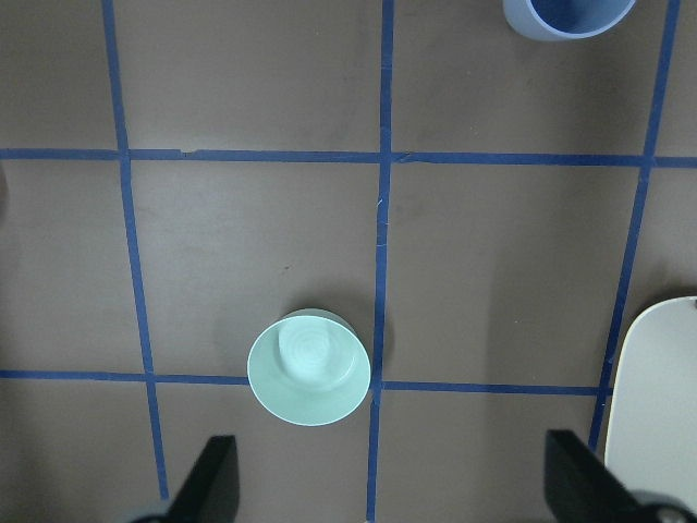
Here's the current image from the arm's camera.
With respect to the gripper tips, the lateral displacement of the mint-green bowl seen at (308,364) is 5.9 centimeters left.
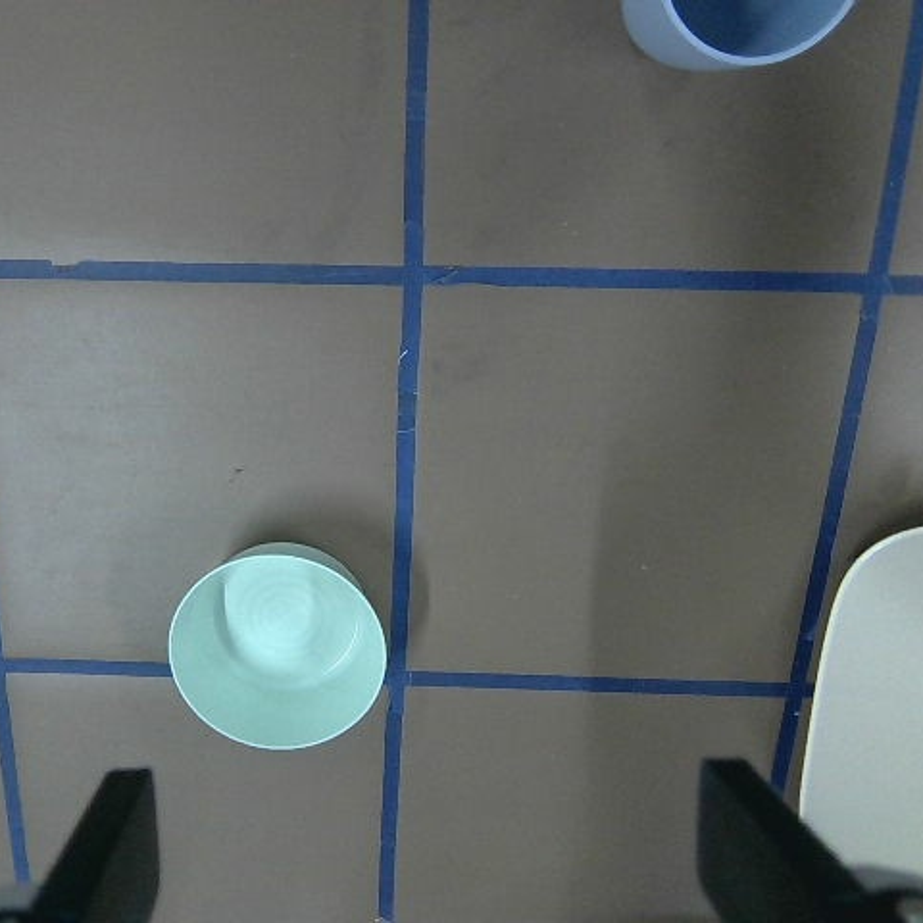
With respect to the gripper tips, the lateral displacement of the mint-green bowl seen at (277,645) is 6.1 centimeters left.
